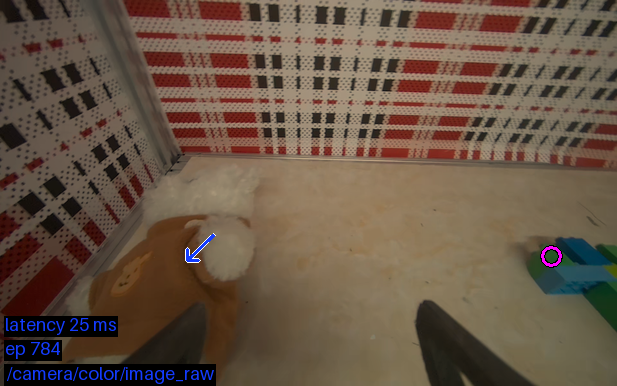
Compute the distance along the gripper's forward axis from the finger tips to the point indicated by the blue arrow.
2.5 inches
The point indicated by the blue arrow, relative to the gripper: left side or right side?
Left
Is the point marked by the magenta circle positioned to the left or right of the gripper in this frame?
Right
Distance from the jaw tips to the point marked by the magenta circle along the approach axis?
5.7 inches
